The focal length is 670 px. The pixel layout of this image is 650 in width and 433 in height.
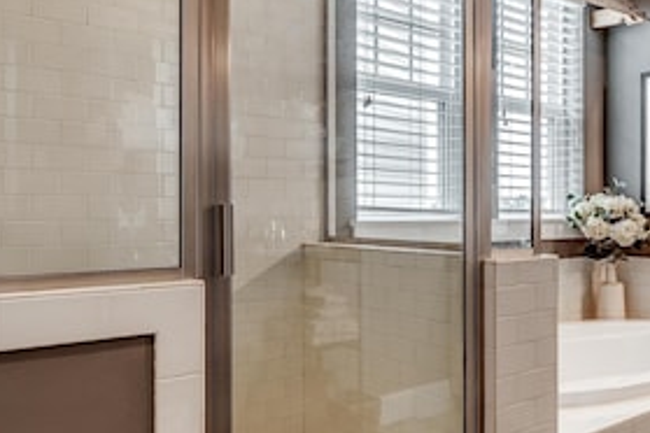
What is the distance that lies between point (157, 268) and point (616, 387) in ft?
5.25

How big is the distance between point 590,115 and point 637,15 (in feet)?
1.91

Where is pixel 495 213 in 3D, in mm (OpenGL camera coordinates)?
(464, 10, -1747)

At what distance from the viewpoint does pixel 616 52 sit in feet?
11.4

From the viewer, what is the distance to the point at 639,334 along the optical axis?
9.93 ft

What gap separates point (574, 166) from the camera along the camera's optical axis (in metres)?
3.42

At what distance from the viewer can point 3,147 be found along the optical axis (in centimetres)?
141

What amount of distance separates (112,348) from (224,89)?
1.65 feet

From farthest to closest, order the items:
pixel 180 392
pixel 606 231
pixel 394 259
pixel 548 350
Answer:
pixel 606 231
pixel 394 259
pixel 548 350
pixel 180 392

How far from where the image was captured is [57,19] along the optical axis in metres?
1.51

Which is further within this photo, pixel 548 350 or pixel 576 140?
pixel 576 140

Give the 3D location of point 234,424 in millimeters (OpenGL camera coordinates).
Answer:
(-168, -413, -1405)

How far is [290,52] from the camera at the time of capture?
2.18 meters

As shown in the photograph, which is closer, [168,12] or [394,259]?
[168,12]

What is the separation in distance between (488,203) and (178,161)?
0.83m

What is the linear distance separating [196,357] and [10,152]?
531mm

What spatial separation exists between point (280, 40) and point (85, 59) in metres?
0.85

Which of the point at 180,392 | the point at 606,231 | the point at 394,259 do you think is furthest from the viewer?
the point at 606,231

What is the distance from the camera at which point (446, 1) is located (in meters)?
1.87

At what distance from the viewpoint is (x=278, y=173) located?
208 cm

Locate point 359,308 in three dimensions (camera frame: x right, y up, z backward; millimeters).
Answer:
(131, -302, -2246)

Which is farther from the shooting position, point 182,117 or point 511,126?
point 511,126

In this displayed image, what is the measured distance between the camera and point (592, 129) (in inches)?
137
